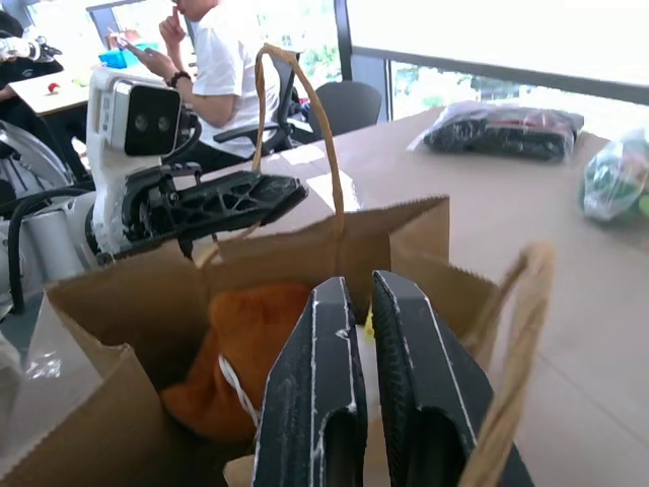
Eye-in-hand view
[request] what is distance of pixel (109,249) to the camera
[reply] Around 24 centimeters.
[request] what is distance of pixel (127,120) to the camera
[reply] Around 22 centimeters.
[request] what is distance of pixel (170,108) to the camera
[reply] Around 24 centimeters.
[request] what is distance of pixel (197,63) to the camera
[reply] Around 118 centimeters.
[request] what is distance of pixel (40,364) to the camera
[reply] Around 37 centimeters.
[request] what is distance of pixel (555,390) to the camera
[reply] Around 27 centimeters.
